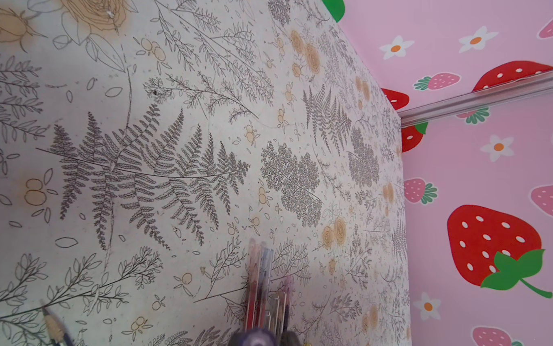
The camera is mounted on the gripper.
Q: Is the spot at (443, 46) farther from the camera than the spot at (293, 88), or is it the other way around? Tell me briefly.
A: The spot at (443, 46) lies farther out.
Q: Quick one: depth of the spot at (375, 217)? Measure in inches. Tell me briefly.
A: I'd estimate 20.0 inches.
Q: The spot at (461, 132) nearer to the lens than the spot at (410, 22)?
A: no
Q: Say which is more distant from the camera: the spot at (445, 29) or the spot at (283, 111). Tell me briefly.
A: Probably the spot at (445, 29).
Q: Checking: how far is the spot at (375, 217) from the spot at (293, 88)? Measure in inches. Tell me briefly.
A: Somewhere around 11.4 inches.
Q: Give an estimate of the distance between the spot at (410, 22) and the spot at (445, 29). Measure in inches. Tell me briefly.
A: About 2.7 inches.
